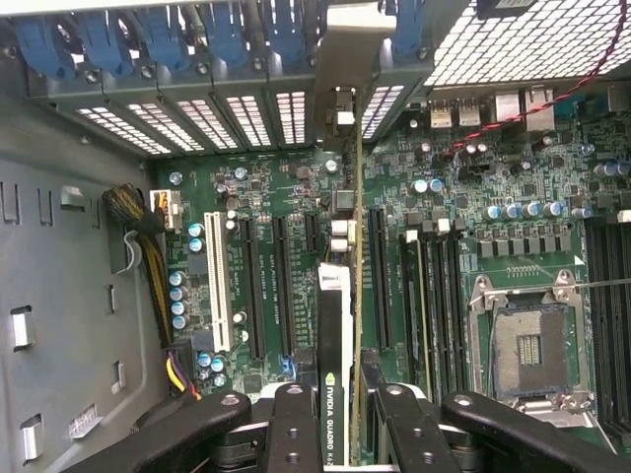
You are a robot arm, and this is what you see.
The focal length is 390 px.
How wide is the CPU socket where the fingers would close on it?
7.7 cm.
At what distance from the camera does the CPU socket appear?
25.4 cm.
